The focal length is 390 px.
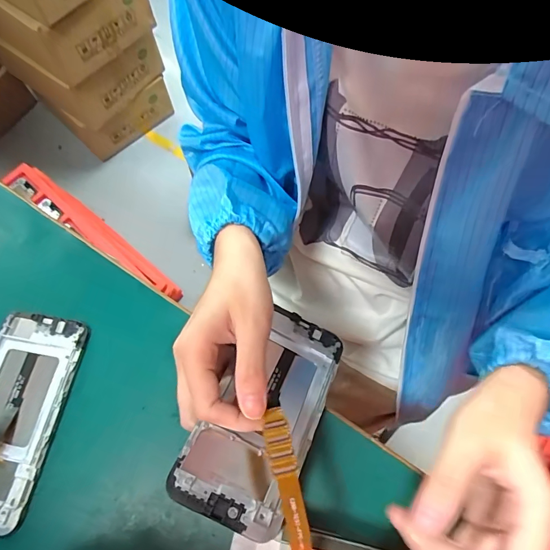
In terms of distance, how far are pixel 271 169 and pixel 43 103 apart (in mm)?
1484

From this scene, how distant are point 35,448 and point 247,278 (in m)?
0.202

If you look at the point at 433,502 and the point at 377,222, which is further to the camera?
the point at 377,222

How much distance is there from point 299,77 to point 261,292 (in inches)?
5.48

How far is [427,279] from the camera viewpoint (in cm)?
30.7

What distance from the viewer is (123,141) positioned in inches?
56.07

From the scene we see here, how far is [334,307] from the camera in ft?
1.479

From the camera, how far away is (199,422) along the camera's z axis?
243 millimetres

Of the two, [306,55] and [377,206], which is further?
[377,206]

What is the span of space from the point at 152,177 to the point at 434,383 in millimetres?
1584

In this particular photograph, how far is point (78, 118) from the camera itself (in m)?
1.336

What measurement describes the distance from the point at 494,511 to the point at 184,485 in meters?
0.172

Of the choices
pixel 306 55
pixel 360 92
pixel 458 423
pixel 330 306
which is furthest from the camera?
pixel 330 306

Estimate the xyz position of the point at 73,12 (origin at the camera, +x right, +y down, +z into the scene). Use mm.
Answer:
(-482, -620, 1039)

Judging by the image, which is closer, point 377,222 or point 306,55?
point 306,55

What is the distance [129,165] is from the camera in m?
1.679

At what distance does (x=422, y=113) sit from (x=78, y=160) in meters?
1.522

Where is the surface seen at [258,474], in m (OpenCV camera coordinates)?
(-0.011, 0.142, 0.259)

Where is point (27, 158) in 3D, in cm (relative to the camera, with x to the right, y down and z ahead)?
(-80.2, -36.5, 134.2)

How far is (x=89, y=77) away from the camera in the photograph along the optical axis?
1.167m

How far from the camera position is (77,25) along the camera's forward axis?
41.64 inches

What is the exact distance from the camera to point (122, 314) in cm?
75.8

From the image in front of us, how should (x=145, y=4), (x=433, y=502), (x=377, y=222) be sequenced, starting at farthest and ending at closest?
(x=145, y=4)
(x=377, y=222)
(x=433, y=502)
